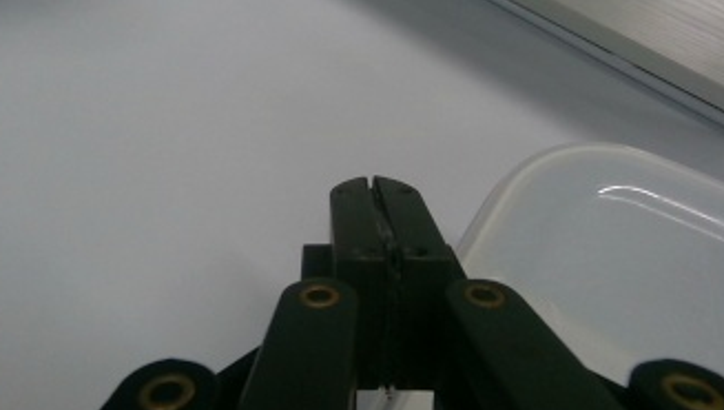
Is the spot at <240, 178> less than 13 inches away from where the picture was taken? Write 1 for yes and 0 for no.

1

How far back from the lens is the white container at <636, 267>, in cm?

Around 17.2 centimetres.

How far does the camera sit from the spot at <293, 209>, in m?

Somewhere near 0.174 metres.

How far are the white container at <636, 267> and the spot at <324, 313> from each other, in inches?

My estimate is 5.7 inches.

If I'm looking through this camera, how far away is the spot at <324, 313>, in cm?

6.8 centimetres or so.

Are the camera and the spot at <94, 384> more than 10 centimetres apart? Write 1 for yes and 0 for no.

1

